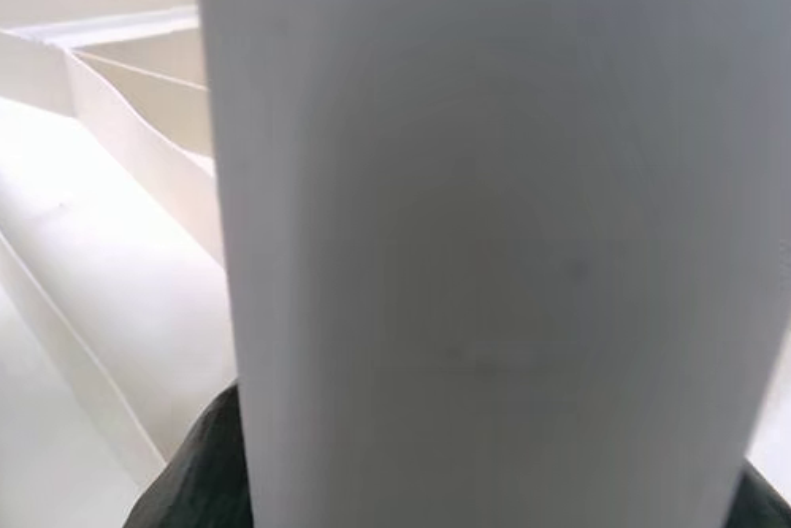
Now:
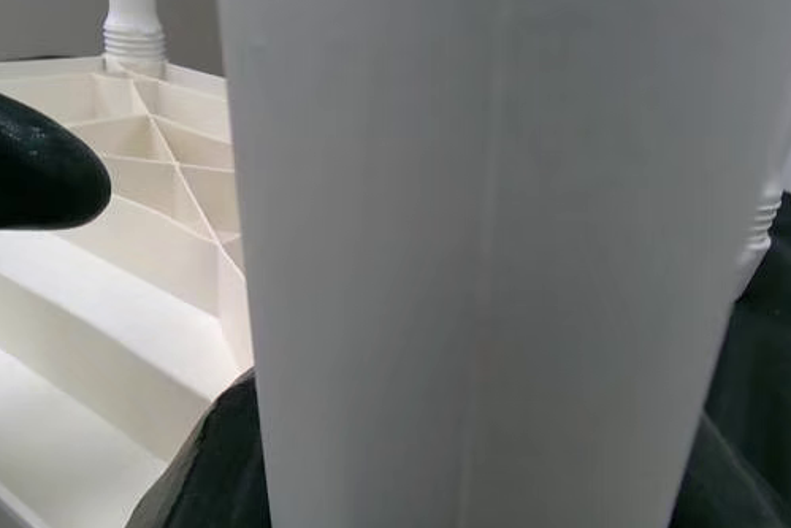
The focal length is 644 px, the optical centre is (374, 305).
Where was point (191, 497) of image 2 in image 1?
on the gripper
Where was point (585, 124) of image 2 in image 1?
out of view
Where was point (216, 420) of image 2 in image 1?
on the gripper
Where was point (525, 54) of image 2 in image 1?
out of view
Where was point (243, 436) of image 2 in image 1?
on the gripper
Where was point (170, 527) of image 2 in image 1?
on the gripper
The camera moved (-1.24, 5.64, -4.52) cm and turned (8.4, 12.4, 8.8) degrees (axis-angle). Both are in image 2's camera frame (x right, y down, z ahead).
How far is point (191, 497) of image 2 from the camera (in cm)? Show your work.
Match in image 1: it moves with the camera, so can't triangulate
Estimated depth ≈ 6.0 cm
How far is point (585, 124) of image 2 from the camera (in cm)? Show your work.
Match in image 1: out of view, so can't triangulate
Estimated depth ≈ 4.7 cm
